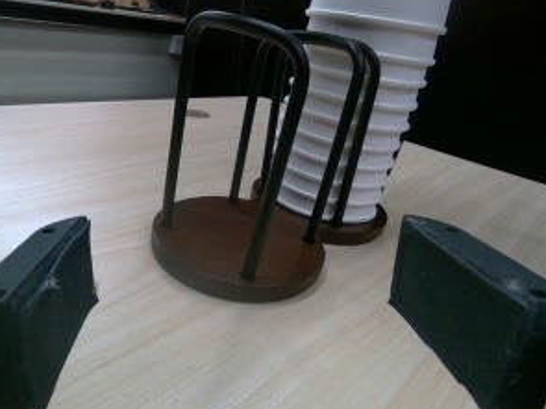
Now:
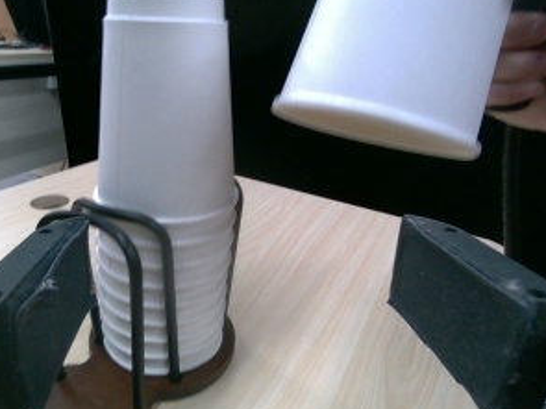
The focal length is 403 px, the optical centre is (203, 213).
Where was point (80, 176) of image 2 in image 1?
[215, 103]
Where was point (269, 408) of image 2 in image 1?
hidden
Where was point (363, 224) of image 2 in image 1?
[506, 182]
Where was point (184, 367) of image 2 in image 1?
[346, 218]
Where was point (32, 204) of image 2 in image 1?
hidden
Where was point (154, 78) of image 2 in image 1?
out of view
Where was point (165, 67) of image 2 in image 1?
out of view
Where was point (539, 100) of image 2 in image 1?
out of view
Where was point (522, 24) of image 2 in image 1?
out of view
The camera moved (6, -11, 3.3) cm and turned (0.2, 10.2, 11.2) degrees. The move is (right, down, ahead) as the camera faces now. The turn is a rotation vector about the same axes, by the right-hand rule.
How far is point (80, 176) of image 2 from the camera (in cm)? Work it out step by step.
Same point in image 1: (215, 103)
Lens distortion: small
Corrected for the turn = (215, 103) rotated by (-0.2, -10.2, -11.2) degrees = (121, 110)
Shift in y = 110 - 176 = -66 px
Pixels from centre = 110 - 213 = -103 px
Depth = (focal length * move down - pixels from centre * move ahead) / shift = (403 * (-11) - (-103) * 3.3) / (-66) = (-4433 - (-339.9)) / (-66) = -4093.1 / (-66) = 62.0 cm
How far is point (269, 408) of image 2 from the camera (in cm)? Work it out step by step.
Same point in image 1: hidden, so can't triangulate
Estimated depth ~ 25.6 cm
